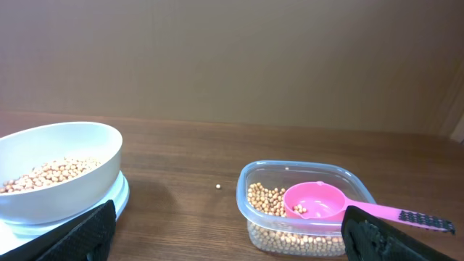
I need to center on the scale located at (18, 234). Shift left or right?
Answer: left
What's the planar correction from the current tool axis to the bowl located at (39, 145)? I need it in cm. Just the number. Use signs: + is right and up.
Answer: (-28.0, -9.0)
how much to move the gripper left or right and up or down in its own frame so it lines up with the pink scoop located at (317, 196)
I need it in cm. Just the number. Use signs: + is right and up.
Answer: (11.6, -13.8)
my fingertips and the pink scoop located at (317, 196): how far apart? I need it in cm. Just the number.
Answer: 25.3
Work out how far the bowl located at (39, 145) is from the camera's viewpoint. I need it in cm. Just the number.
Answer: 34.0
